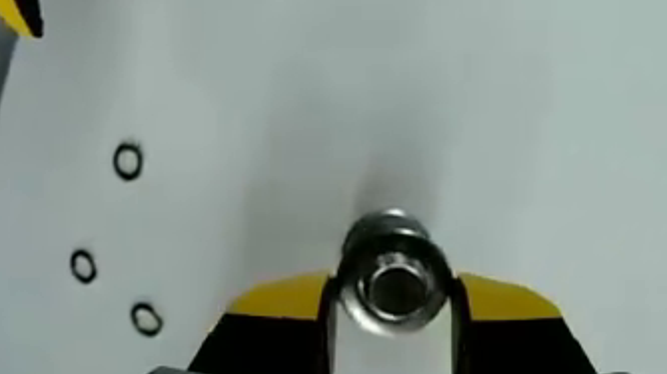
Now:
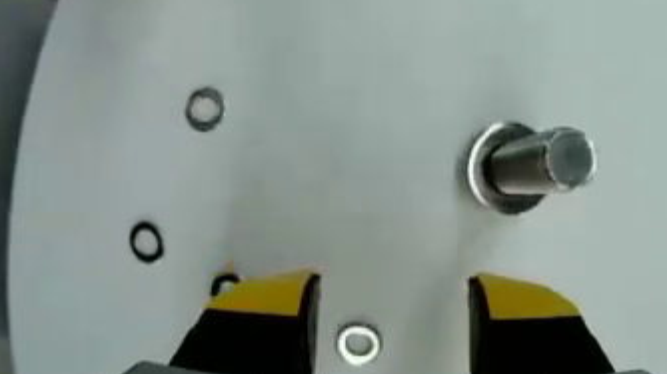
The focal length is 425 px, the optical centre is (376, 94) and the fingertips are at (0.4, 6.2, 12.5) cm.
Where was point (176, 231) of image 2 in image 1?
[107, 258]
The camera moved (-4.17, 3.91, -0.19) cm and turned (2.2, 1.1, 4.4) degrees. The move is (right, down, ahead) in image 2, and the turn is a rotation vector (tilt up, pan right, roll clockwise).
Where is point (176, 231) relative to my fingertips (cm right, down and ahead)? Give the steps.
In image 1: (107, 258)
Lens distortion: too large to triangulate
Estimated depth ≈ 16.2 cm
Right of the camera ≈ -8.6 cm
Down from the camera ≈ 5.9 cm
From the fingertips = (right, down, depth) − fingertips = (-8.6, 5.9, 16.2) − (0.4, 6.2, 12.5) = (-9.0, -0.3, 3.7) cm
Between the fingers? no
